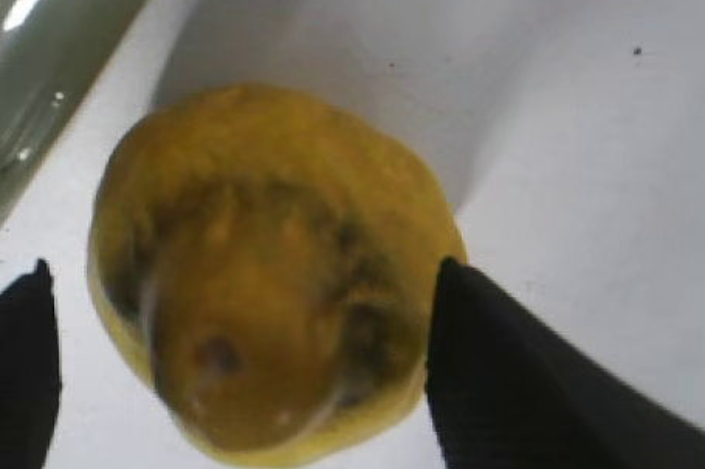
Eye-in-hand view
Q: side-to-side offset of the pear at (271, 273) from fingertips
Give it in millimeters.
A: Right: 4 mm
